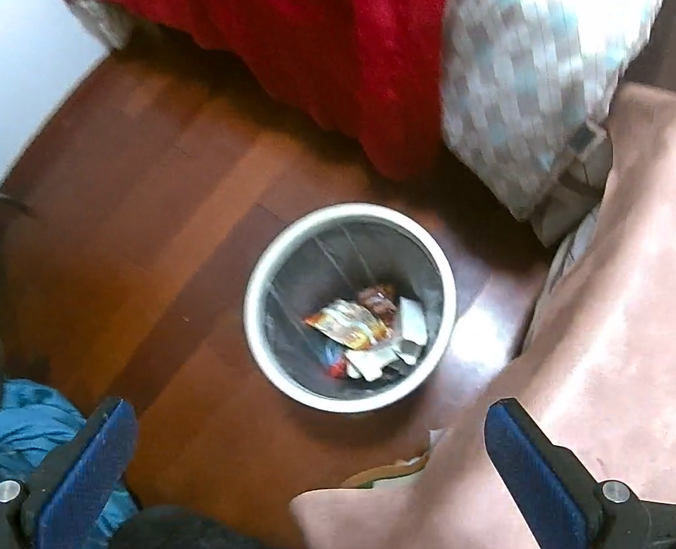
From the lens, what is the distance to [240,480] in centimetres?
69.8

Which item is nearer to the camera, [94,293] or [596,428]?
[596,428]

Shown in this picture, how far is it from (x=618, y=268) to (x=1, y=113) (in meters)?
1.691

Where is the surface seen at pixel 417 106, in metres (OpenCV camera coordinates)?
(0.114, -0.237, 0.556)

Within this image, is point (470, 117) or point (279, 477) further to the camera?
point (279, 477)

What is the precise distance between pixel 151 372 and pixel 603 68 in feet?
3.044

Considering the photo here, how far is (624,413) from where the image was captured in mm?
228

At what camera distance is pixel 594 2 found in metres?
0.298

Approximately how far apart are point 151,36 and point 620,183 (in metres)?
1.569

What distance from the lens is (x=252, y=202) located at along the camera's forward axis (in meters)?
0.899

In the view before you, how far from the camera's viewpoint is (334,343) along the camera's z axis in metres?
0.651

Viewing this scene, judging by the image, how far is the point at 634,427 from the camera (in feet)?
0.731

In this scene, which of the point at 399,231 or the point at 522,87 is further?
the point at 399,231

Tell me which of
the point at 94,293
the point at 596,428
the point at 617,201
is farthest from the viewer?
the point at 94,293

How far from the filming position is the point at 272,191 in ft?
2.946

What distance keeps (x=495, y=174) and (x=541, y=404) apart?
37.0cm

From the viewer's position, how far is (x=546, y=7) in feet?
1.059

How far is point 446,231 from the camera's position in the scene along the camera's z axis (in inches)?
30.51

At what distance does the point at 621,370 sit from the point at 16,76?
5.556ft

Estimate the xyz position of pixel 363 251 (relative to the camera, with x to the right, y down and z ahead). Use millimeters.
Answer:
(36, -32, 592)

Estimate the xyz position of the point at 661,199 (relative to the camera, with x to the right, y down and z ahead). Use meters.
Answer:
(0.271, -0.063, 0.269)

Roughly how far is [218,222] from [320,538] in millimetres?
736

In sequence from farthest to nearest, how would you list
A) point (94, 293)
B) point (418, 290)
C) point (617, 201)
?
point (94, 293)
point (418, 290)
point (617, 201)
